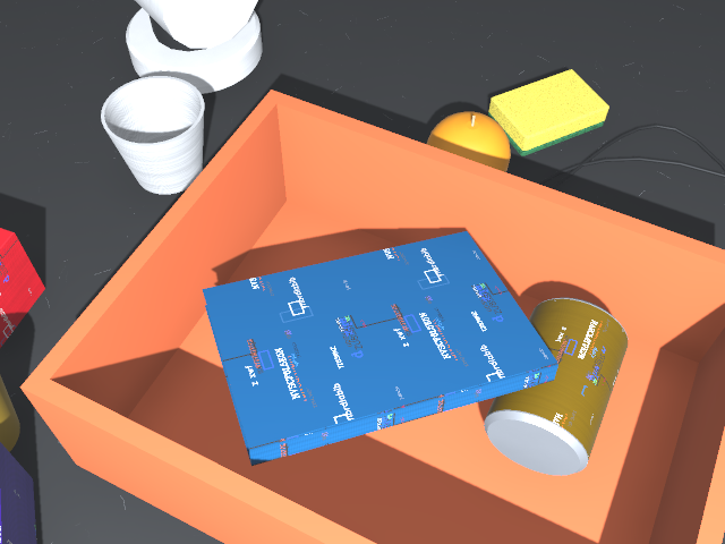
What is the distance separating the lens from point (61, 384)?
49.3 centimetres

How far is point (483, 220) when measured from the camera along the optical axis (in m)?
0.616

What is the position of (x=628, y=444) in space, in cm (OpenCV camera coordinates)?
(19.7, 12.8, 58.3)

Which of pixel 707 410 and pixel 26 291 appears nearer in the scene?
pixel 707 410

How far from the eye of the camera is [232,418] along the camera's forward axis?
1.941ft

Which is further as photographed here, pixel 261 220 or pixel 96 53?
pixel 96 53

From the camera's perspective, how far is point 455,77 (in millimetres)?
826

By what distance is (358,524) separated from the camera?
546 millimetres

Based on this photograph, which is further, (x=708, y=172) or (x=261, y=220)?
(x=708, y=172)

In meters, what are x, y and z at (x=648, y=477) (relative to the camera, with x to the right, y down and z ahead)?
(0.207, 0.148, 0.568)

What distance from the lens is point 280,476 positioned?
1.856ft

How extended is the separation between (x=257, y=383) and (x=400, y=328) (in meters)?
0.105

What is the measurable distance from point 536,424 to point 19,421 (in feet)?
1.246

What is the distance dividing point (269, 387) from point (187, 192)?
0.163 m

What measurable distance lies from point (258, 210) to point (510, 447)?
11.23 inches

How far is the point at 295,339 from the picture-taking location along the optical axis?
0.529 metres

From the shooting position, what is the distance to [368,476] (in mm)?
566
